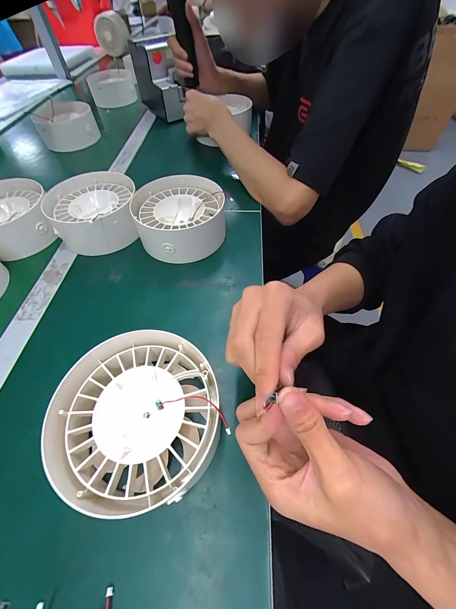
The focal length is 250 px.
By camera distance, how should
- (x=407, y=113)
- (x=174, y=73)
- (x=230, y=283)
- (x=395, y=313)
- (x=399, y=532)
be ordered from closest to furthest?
(x=399, y=532)
(x=395, y=313)
(x=230, y=283)
(x=407, y=113)
(x=174, y=73)

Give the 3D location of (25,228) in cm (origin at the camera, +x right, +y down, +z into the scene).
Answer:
(-31.9, -12.0, 38.0)

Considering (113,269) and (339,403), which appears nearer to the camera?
(339,403)

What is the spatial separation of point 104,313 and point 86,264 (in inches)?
4.25

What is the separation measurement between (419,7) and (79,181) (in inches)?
21.24

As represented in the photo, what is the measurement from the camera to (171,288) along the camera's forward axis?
0.348 m

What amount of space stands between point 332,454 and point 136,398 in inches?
7.05

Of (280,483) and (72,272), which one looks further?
(72,272)

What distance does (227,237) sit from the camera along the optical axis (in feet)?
1.380

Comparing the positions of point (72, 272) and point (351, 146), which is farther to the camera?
point (351, 146)

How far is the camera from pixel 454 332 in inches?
9.48

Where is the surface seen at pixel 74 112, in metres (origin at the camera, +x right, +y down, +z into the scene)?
(-0.407, -0.509, 0.643)

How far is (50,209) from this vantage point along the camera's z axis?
0.379 meters

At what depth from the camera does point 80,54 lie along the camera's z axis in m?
1.013

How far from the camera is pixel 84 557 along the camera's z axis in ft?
0.642

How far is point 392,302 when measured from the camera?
11.45 inches

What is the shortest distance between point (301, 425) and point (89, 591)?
0.210 meters

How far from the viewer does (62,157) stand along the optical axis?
623mm

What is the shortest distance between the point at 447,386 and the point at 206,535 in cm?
25.5

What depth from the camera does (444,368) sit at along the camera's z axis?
247 mm

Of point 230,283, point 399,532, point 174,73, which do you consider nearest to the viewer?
point 399,532

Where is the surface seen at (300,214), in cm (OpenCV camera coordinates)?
(12.5, -15.9, 43.9)

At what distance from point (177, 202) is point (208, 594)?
45.1 centimetres
